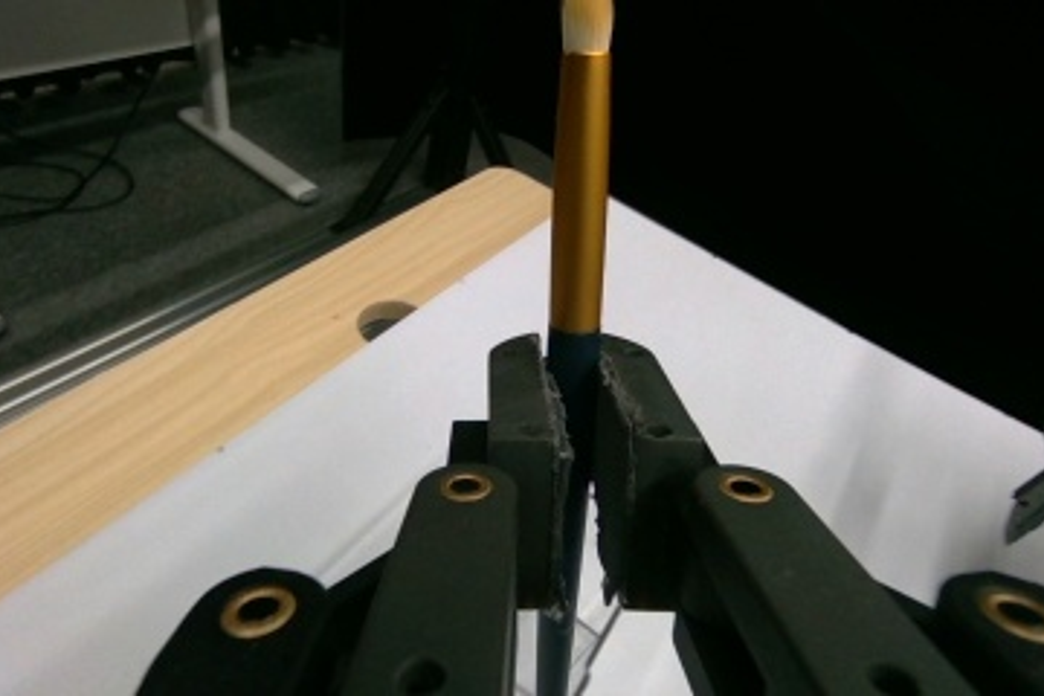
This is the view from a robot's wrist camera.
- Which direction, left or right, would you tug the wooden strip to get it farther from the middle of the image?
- left
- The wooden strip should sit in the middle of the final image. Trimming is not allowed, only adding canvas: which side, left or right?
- left
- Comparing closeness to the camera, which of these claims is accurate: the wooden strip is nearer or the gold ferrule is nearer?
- the gold ferrule is nearer
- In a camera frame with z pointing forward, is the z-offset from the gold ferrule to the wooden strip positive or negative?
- positive
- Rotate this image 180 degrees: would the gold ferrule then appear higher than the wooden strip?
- no
